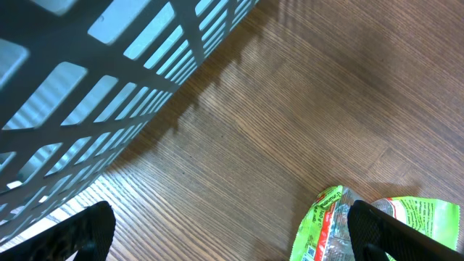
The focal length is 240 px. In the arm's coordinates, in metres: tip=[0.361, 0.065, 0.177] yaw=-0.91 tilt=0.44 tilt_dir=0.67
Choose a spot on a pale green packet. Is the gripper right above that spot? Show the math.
Pale green packet: pixel (429, 214)
Going straight down, the gripper lands at: (232, 156)
Gap right in the image ≈ 0.226 m
Gap up in the image ≈ -0.063 m
Image right, in the arm's axes = (cos(yaw), sin(yaw)) = (cos(-0.91), sin(-0.91)) = (0.614, -0.790)
Image up, in the arm's axes = (-sin(yaw), cos(yaw)) = (0.790, 0.614)
Move = gap right × image right + gap up × image up = 0.226 × (0.614, -0.790) + (-0.063) × (0.790, 0.614) = (0.089, -0.217) m
Goal = tip + move = (0.361, 0.065) + (0.089, -0.217) = (0.450, -0.152) m
Distance to move = √(0.089² + (-0.217)²) = 0.235 m
Lined up (within 0.02 m)? 0.235 ≥ 0.02, so no
